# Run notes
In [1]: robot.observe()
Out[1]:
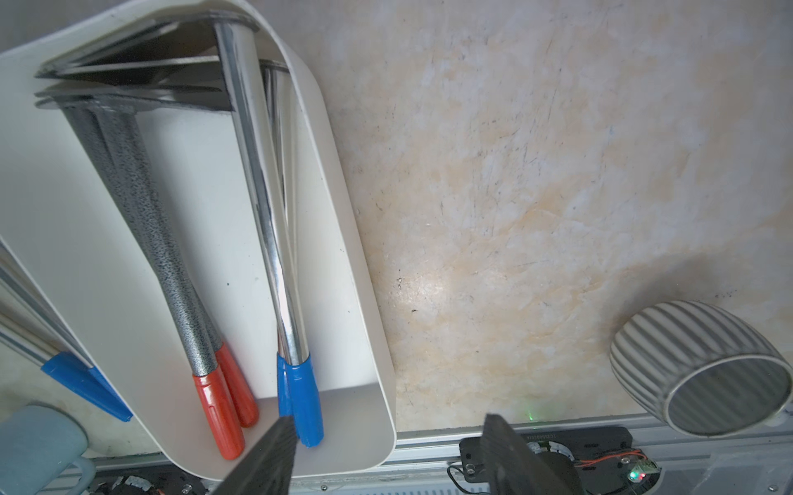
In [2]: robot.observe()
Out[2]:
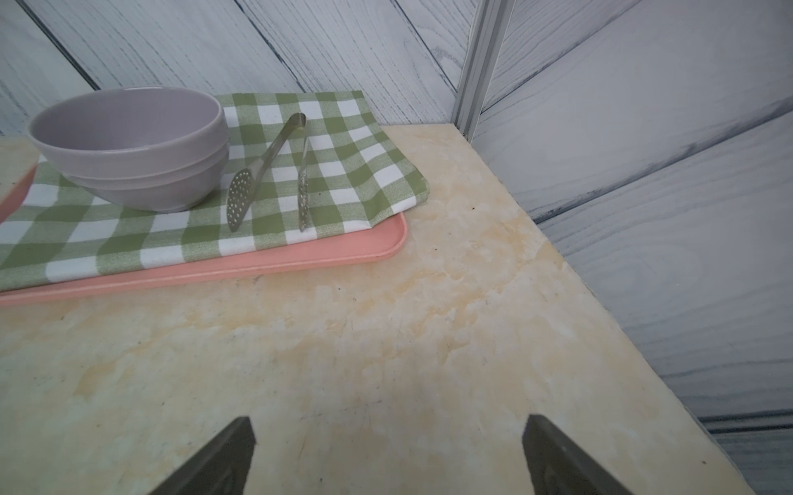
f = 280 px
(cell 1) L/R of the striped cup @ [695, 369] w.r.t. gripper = right
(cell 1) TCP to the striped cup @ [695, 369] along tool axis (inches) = 3.5
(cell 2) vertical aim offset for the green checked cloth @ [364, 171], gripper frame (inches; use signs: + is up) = +1.5
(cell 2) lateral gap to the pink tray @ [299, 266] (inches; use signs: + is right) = -2.7
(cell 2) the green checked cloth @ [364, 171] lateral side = left
